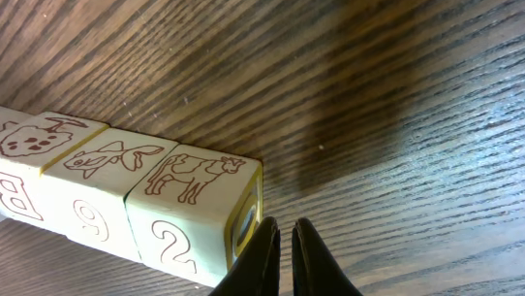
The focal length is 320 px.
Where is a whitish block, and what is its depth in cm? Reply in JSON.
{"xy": [20, 151], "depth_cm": 10.0}
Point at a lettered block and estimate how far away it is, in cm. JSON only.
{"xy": [193, 204], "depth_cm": 8.5}
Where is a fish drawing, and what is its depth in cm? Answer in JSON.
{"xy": [87, 161], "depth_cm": 9.9}
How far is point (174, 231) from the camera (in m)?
0.086
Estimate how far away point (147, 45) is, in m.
0.095
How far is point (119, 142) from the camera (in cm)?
10.9
